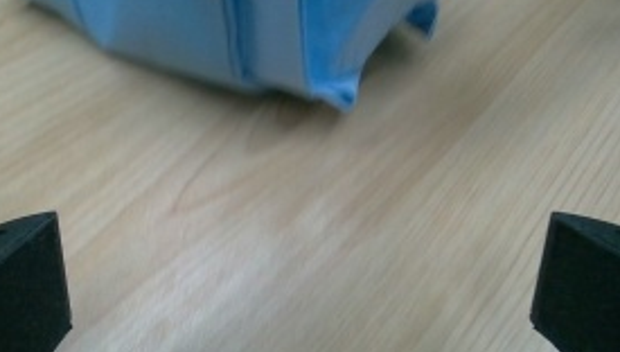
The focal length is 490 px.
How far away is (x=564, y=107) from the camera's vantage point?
6.74 inches

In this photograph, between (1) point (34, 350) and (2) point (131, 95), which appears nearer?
(1) point (34, 350)

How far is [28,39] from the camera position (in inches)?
7.29

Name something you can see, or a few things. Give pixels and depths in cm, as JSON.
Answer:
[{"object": "garment", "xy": [258, 1], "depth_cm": 12.7}]

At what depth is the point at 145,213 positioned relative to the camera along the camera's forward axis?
0.443 ft

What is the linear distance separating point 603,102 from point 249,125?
0.381ft

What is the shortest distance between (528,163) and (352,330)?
0.077 metres

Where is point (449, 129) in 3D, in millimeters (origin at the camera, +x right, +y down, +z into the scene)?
(43, -14, 162)

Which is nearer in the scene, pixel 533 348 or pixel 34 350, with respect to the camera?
pixel 34 350

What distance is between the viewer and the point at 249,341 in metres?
0.113

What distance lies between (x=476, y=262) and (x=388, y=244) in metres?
0.022

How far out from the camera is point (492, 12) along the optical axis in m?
0.206

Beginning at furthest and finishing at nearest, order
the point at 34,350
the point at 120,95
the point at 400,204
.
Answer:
the point at 120,95, the point at 400,204, the point at 34,350

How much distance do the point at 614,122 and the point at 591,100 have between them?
1.1cm

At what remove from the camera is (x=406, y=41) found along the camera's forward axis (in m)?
0.191

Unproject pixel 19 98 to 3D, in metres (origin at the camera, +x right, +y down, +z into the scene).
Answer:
(-0.103, -0.028, 0.163)

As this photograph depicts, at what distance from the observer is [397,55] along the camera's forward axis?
186 mm

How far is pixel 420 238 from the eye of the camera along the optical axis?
0.135 metres
